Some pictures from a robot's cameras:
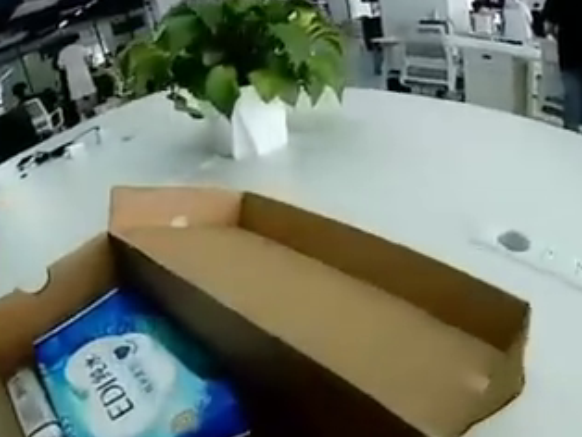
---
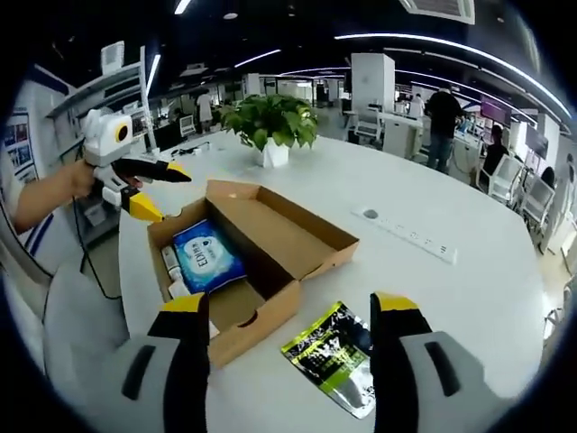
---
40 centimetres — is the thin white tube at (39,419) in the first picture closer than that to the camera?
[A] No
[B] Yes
[B] Yes
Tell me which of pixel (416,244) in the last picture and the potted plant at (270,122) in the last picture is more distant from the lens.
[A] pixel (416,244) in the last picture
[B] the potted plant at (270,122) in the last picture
[B] the potted plant at (270,122) in the last picture
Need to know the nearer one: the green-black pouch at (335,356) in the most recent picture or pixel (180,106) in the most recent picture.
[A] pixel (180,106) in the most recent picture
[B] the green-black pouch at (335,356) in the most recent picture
[B] the green-black pouch at (335,356) in the most recent picture
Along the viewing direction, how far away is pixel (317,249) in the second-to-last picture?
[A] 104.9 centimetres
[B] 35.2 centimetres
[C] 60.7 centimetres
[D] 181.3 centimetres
[B] 35.2 centimetres
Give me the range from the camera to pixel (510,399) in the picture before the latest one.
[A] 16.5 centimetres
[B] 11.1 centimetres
[B] 11.1 centimetres
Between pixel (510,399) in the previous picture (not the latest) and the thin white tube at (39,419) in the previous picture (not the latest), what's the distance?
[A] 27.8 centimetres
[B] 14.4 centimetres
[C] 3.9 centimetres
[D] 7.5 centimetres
[A] 27.8 centimetres
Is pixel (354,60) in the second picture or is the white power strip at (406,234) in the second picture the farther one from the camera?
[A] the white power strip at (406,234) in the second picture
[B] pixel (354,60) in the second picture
[B] pixel (354,60) in the second picture
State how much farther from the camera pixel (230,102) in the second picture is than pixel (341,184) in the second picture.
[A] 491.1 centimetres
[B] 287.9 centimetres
[A] 491.1 centimetres
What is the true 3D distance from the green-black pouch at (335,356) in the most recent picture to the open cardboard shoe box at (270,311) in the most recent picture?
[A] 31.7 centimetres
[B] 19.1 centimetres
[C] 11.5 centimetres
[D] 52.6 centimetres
[C] 11.5 centimetres
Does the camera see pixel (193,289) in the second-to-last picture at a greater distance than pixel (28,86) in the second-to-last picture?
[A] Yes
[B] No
[B] No
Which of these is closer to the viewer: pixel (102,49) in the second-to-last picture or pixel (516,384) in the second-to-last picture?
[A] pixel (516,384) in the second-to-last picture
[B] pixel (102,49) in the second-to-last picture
[A] pixel (516,384) in the second-to-last picture
